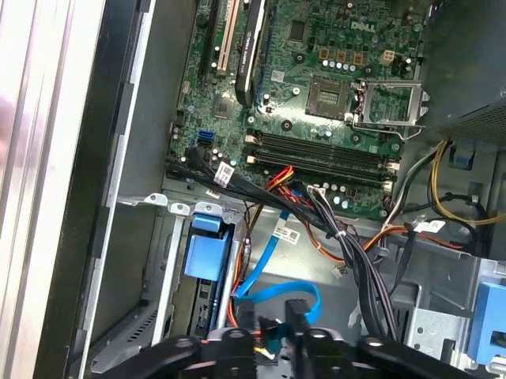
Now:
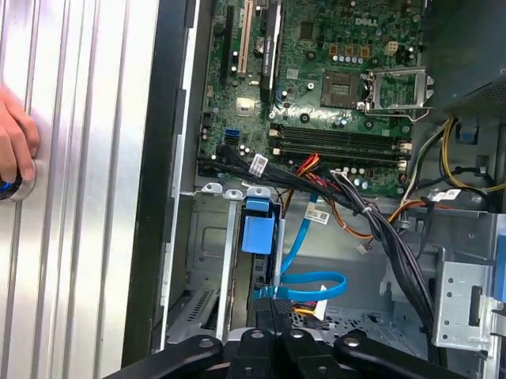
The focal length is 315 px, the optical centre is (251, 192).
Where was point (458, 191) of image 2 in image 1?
[443, 223]
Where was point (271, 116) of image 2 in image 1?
[250, 120]
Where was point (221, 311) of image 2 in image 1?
[156, 340]
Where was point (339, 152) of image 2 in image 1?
[320, 166]
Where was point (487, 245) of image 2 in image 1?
[466, 291]
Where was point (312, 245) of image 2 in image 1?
[283, 262]
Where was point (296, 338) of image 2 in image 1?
on the gripper
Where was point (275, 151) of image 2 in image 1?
[249, 159]
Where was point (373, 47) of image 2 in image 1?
[368, 55]
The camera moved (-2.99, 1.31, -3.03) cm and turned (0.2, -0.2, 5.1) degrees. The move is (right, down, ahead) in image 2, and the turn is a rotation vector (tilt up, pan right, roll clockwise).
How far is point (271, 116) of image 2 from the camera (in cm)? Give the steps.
Match in image 1: (250, 120)
Lens distortion: small
Corrected for the turn = (250, 120) rotated by (-0.2, 0.2, -5.1) degrees = (245, 121)
Shift in x = 245 - 271 = -26 px
Pixels from centre = 245 - 251 = -6 px
Depth = (focal length * move right - pixels from centre * move ahead) / shift = (315 * (-2.99) - (-6) * (-3.03)) / (-26) = (-941.85 - 18.18) / (-26) = -960.03 / (-26) = 36.9 cm
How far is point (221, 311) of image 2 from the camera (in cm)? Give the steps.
Match in image 1: (156, 340)
Lens distortion: small
Corrected for the turn = (156, 340) rotated by (-0.2, 0.2, -5.1) degrees = (171, 349)
Shift in x = 171 - 221 = -50 px
Pixels from centre = 171 - 251 = -80 px
Depth = (focal length * move right - pixels from centre * move ahead) / shift = (315 * (-2.99) - (-80) * (-3.03)) / (-50) = (-941.85 - 242.4) / (-50) = -1184.25 / (-50) = 23.7 cm
